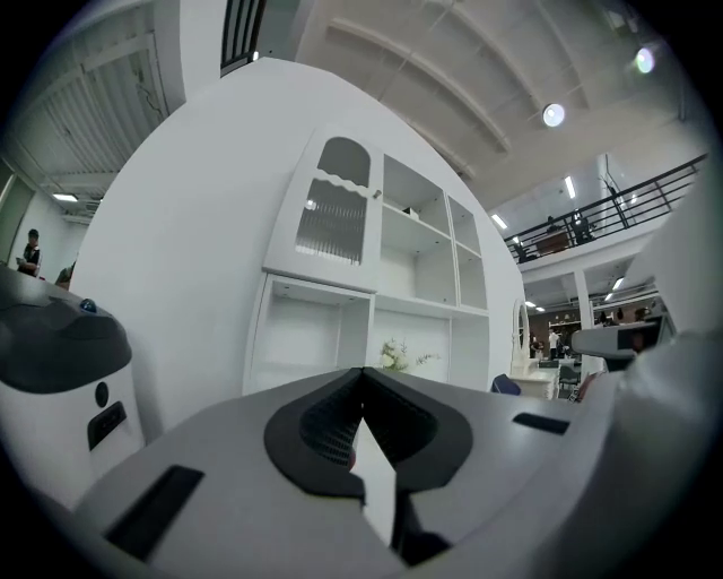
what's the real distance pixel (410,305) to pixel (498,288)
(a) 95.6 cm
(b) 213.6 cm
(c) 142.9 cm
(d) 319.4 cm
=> c
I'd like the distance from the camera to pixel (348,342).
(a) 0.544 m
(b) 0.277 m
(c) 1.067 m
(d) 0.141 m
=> a
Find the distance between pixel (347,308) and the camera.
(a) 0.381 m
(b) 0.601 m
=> b
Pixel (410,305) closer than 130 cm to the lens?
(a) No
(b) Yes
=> b
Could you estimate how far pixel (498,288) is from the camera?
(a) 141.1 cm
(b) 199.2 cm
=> a
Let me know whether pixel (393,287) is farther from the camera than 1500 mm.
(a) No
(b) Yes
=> a
